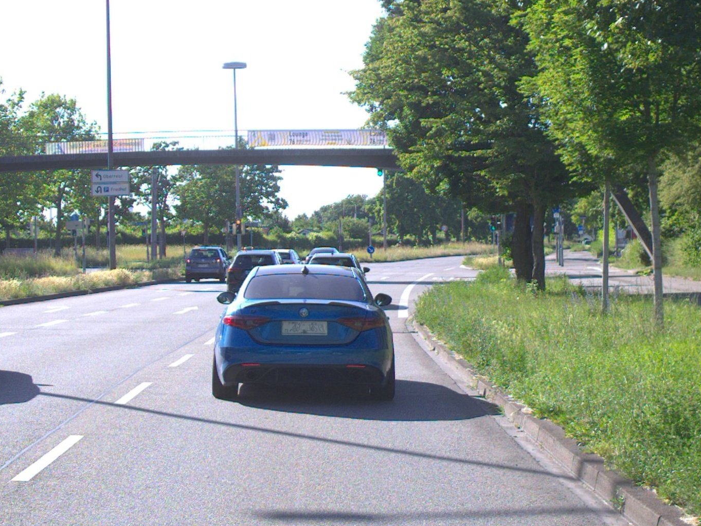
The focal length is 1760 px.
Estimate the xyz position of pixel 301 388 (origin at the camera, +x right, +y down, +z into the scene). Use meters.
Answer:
(-0.47, 1.21, 17.10)

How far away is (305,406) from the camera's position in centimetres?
1771

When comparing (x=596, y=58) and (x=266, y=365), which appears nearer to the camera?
(x=266, y=365)

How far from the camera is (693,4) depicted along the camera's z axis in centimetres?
1253

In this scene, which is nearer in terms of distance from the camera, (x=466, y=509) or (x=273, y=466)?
(x=466, y=509)

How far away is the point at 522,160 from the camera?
1775 inches

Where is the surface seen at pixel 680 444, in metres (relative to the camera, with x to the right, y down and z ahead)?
(2.10, 1.15, 11.25)

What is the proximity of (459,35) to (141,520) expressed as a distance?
33.7 metres

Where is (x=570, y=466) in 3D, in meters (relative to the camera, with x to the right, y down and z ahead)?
(1.63, 1.49, 13.10)

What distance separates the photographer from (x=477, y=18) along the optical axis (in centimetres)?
4411

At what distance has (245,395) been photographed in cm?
1772

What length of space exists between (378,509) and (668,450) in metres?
2.20

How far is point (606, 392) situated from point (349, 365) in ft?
8.50

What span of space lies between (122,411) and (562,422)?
4.37m

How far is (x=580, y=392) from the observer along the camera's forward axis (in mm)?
15957

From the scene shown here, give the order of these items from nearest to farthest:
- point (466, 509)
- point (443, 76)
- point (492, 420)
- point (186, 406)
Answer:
point (466, 509) < point (492, 420) < point (186, 406) < point (443, 76)

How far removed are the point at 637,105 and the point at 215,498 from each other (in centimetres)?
1545

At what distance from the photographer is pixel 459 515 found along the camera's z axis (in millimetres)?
10642

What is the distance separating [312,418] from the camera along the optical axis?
16517 millimetres

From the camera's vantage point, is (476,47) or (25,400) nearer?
(25,400)

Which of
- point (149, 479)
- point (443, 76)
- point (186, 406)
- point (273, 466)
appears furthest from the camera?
point (443, 76)

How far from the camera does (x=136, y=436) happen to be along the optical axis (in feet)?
48.2

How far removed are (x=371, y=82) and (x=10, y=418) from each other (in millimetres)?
35915
